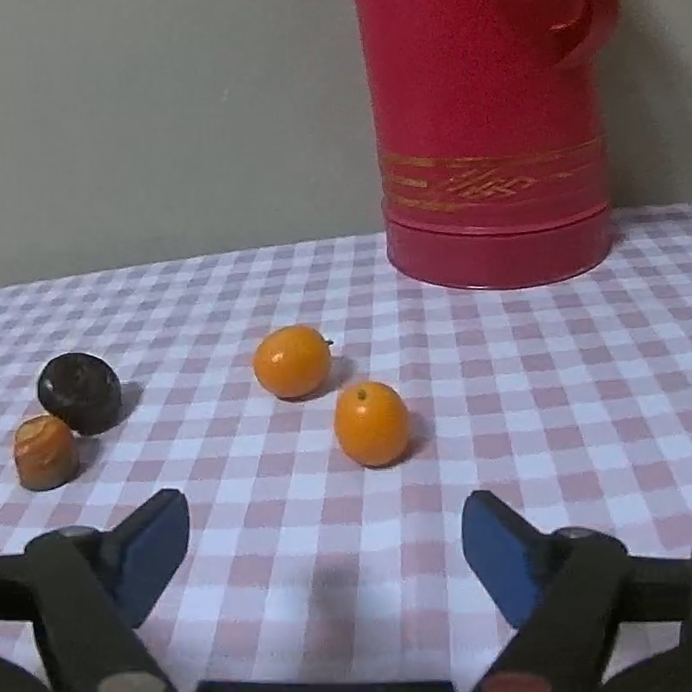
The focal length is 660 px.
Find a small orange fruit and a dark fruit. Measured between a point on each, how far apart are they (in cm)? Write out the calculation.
Small orange fruit: pixel (369, 419), depth ≈ 23.4 cm
Dark fruit: pixel (76, 387), depth ≈ 29.3 cm
Difference in the image plane ≈ 13.3 cm
Depth difference = 29.3 − 23.4 = 5.9 cm
Total distance = √(difference in the image plane² + depth difference²) = √(13.3² + 5.9²) = 14.5 cm
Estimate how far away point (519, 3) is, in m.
0.290
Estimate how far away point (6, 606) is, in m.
0.081
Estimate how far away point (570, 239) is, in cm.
35.5
